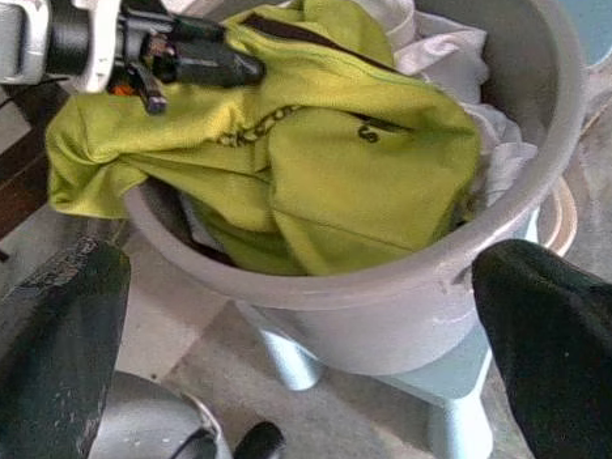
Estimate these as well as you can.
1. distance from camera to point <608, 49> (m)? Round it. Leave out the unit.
0.45
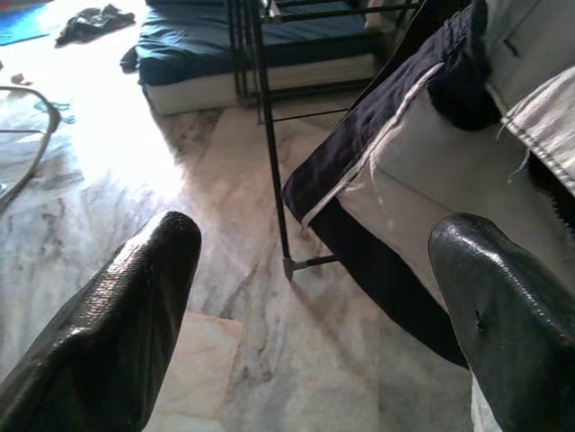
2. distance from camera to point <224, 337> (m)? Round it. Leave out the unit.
0.79
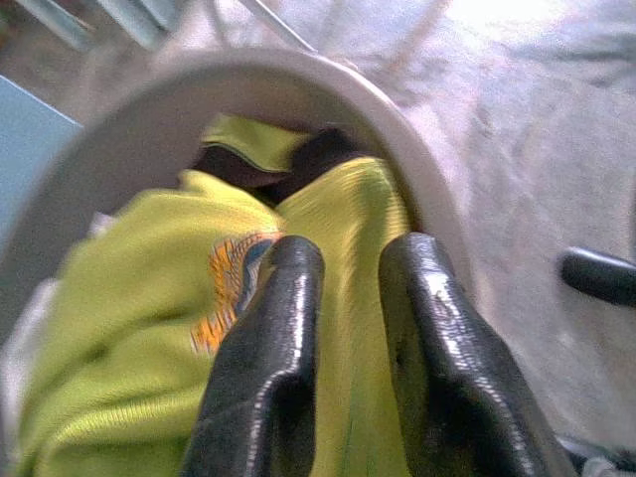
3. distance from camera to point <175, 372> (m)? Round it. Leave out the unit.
0.15
